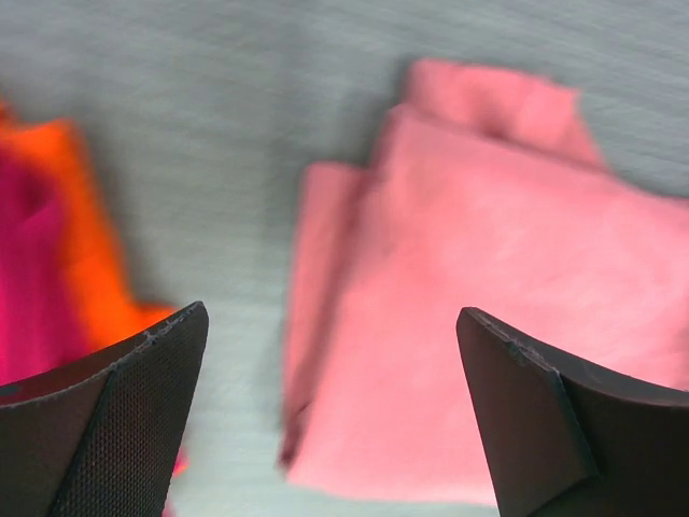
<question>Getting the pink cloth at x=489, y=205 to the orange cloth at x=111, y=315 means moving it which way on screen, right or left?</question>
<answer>left</answer>
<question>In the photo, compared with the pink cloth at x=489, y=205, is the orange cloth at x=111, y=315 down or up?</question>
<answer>down</answer>
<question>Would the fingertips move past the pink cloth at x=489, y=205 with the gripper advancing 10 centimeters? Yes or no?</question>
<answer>yes</answer>
